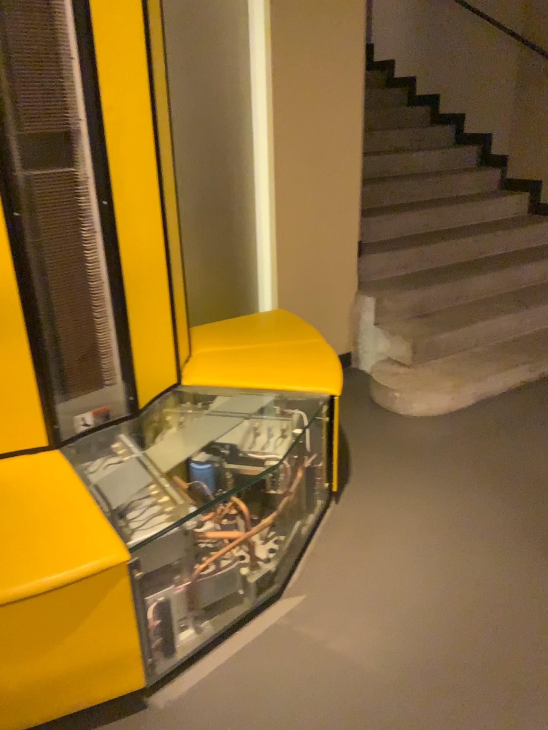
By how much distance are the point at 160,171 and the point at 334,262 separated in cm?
151

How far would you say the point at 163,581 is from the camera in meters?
1.60

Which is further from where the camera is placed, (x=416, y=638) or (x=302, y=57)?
(x=302, y=57)

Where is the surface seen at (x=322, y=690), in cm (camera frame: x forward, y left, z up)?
(161, -13, -88)

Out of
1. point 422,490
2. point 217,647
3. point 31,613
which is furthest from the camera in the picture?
point 422,490

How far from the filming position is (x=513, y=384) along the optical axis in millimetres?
3205

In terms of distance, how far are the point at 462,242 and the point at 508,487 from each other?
216cm

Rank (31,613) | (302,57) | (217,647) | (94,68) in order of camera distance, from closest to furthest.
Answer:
(31,613) < (94,68) < (217,647) < (302,57)

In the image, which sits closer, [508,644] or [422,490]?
[508,644]

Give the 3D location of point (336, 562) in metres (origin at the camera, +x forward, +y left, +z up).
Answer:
(2.08, -0.22, -0.70)

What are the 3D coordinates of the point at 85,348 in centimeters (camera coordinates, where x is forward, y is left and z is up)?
(188, 58, 3)

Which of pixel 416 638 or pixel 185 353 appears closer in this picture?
pixel 416 638

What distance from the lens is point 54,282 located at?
1.74m

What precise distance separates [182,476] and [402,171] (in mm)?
3709

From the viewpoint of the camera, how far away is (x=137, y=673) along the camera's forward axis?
1.53 m

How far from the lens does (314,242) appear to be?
10.6ft

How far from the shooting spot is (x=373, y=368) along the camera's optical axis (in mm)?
3189

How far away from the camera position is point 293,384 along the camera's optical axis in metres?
2.23

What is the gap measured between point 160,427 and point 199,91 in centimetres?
160

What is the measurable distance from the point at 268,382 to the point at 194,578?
78cm

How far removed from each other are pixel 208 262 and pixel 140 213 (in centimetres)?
115

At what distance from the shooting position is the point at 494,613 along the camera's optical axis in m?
1.84

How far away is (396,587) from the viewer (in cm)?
195
